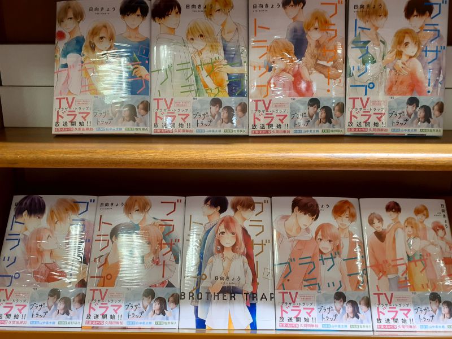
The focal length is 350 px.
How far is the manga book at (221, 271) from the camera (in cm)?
50.7
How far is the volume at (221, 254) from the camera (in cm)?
50.7
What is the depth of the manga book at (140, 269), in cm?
50.8
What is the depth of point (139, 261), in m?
0.501
